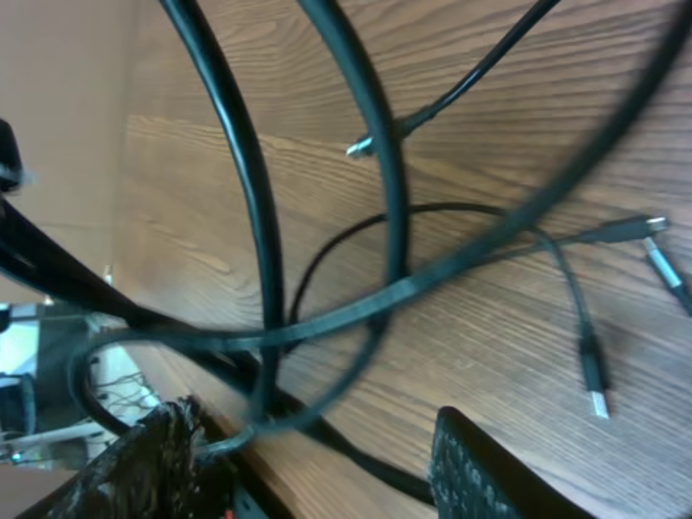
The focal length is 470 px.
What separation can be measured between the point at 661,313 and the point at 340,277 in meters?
0.24

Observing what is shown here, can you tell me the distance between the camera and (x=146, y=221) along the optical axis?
2.558 feet

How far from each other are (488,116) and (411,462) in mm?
262

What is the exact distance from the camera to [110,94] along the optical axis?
846 millimetres

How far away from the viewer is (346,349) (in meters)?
0.42

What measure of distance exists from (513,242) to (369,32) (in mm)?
226

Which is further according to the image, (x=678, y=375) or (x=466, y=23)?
(x=466, y=23)

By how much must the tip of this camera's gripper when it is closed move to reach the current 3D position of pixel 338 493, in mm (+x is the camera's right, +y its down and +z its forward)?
(-2, 179, 330)

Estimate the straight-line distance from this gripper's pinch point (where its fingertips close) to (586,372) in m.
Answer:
0.23

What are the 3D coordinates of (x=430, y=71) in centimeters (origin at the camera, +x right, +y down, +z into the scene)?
(6.3, -14.3, 35.7)

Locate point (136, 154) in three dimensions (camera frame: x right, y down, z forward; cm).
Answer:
(-38.0, -18.9, 82.1)

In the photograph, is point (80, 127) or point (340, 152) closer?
point (340, 152)

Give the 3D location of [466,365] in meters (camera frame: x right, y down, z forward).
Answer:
(0.083, 0.074, 0.332)

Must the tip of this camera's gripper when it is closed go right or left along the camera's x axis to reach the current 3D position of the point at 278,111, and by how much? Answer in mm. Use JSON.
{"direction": "left", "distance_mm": 67}

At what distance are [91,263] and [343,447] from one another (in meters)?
0.72

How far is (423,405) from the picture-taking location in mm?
358

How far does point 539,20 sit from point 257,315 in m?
0.38

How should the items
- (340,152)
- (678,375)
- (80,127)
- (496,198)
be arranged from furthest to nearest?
(80,127)
(340,152)
(496,198)
(678,375)

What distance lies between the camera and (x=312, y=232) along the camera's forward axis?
1.498ft

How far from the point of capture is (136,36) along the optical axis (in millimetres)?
838

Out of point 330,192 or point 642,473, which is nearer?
point 642,473

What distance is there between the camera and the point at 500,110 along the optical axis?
315 millimetres

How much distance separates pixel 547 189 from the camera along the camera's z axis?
29.3 centimetres

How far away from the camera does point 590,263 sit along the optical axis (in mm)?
275

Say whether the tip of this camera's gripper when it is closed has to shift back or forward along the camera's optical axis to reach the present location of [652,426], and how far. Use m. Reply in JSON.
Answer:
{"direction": "forward", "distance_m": 0.158}

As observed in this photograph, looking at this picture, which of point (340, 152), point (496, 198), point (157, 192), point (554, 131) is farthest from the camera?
point (157, 192)

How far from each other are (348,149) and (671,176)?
0.804 feet
